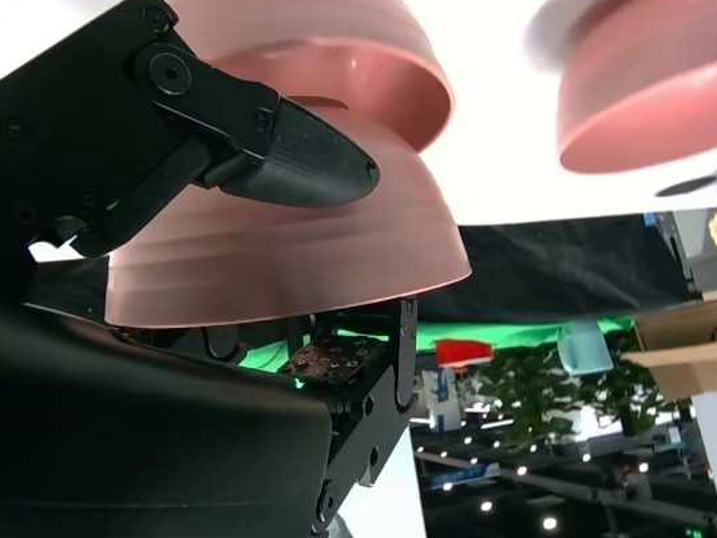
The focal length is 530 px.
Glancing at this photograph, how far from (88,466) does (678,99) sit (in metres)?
0.344

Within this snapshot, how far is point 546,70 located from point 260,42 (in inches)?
8.46

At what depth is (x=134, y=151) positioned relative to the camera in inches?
2.99

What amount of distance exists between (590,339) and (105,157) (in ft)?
2.946

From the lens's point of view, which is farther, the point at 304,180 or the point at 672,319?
the point at 672,319

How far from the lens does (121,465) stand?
0.203ft

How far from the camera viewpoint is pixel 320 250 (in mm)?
124

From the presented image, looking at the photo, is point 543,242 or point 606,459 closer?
point 543,242

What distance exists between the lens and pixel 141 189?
0.077 meters

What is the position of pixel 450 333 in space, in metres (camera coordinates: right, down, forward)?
(0.138, 0.098, 0.806)

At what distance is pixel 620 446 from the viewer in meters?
4.162

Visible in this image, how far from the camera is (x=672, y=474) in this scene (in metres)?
3.879

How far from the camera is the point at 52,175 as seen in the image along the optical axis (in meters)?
0.069

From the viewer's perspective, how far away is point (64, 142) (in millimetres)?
70

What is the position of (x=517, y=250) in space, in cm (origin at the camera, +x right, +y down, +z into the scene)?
(24.0, -2.8, 80.9)

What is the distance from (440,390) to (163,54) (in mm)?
5398

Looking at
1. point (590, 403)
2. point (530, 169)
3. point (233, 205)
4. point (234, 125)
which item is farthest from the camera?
point (590, 403)

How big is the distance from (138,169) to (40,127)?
13mm

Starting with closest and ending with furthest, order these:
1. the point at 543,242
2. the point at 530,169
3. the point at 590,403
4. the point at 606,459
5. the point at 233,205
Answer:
the point at 233,205, the point at 530,169, the point at 543,242, the point at 590,403, the point at 606,459

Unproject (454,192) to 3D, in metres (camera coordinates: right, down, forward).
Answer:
(0.086, -0.070, 0.480)

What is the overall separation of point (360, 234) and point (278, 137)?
0.139 feet

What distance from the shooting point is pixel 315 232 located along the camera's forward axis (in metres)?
0.125

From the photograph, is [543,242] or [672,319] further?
[672,319]
